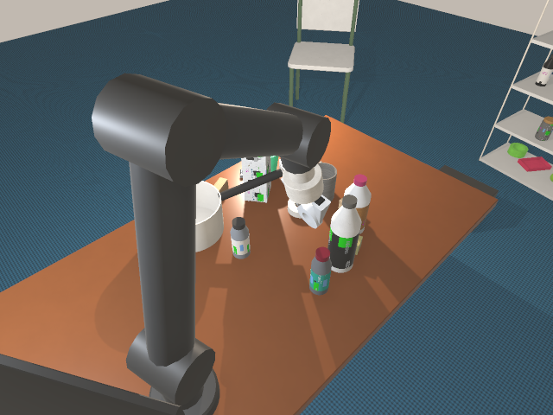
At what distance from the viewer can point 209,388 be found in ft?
2.289

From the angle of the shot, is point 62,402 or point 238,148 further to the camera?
point 238,148

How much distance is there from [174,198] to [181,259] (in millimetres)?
90

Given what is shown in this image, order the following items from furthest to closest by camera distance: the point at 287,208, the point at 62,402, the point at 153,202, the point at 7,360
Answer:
the point at 287,208 → the point at 153,202 → the point at 62,402 → the point at 7,360

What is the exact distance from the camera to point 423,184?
1.153 m

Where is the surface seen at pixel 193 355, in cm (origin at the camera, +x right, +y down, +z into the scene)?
(-12.1, 21.7, 57.8)

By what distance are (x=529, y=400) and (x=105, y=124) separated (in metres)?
1.795

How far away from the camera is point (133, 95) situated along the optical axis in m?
0.380

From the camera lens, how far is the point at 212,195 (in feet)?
3.390

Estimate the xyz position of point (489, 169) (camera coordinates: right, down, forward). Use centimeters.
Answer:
(137.4, -24.2, 254.4)

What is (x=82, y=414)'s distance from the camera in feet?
1.101

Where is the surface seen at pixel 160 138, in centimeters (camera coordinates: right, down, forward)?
(-10.5, -6.2, 35.8)

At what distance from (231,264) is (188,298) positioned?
16.47 inches

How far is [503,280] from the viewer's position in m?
1.916

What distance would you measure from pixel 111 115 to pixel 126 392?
0.250 metres

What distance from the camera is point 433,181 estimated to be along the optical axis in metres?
1.162

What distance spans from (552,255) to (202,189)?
191.6 cm

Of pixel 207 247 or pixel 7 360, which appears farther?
pixel 207 247

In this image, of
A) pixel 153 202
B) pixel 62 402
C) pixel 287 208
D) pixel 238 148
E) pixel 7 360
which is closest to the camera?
pixel 7 360

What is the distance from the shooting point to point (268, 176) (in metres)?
0.998

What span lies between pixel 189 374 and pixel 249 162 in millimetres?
566

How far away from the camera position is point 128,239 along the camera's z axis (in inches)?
39.42
